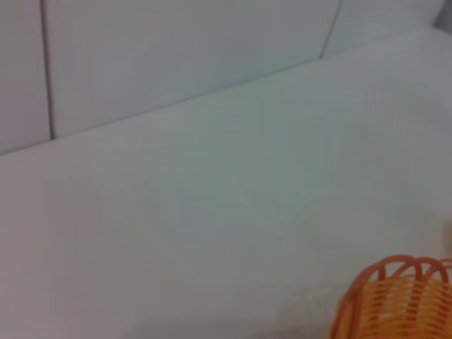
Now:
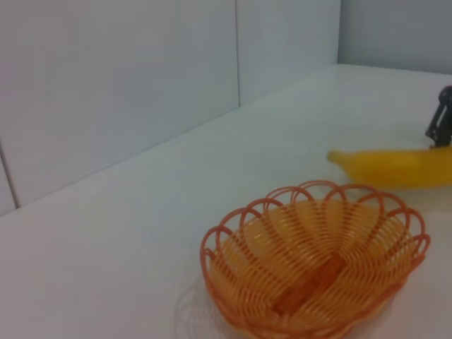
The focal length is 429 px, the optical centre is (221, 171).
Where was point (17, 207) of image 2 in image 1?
[52, 137]
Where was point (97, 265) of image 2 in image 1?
[136, 257]
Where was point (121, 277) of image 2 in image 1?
[162, 284]
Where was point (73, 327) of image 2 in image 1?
out of view
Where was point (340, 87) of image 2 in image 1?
[439, 71]
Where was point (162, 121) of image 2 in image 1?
[237, 67]
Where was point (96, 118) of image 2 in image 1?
[167, 52]
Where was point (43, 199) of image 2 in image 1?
[83, 134]
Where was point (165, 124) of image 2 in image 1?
[239, 72]
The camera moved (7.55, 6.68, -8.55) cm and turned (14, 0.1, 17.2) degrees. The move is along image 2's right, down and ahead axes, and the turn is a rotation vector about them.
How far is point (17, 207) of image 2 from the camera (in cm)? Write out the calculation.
Same point in image 1: (52, 137)
Lens distortion: small
Corrected for the turn = (52, 137) rotated by (-14, -0.1, -17.2) degrees = (60, 294)
Disparity in y = 294 - 207 = 87 px
Pixels from centre = 294 - 171 = 123 px
Depth = (focal length × move down - pixels from centre × move ahead) / disparity = (429 × 6.68 - 123 × (-8.55)) / 87 = (2865.72 - (-1051.65)) / 87 = 3917.37 / 87 = 45.0 cm
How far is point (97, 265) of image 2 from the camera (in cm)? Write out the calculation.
Same point in image 1: (136, 257)
Lens distortion: small
Corrected for the turn = (136, 257) rotated by (-14, -0.1, -17.2) degrees = (176, 397)
Disparity in y = 397 - 265 = 132 px
Pixels from centre = 397 - 171 = 226 px
Depth = (focal length × move down - pixels from centre × move ahead) / disparity = (429 × 6.68 - 226 × (-8.55)) / 132 = (2865.72 - (-1932.3)) / 132 = 4798.02 / 132 = 36.3 cm
